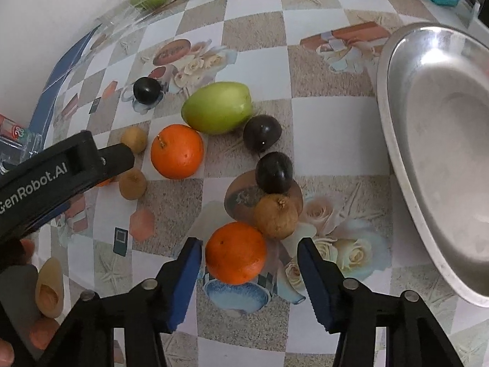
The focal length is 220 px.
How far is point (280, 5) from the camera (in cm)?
17.9
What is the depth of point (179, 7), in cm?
23.2
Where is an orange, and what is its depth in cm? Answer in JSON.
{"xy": [235, 250], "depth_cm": 11.3}
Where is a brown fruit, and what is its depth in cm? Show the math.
Pixel: (275, 211)
Edges: (275, 194), (275, 238)
Size in the image = 238 - 194 = 44 px
Physical size ~ 2.5 cm
Depth = focal length * physical size / size in the image = 220 * 2.5 / 44 = 12.5 cm
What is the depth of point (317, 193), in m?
0.136
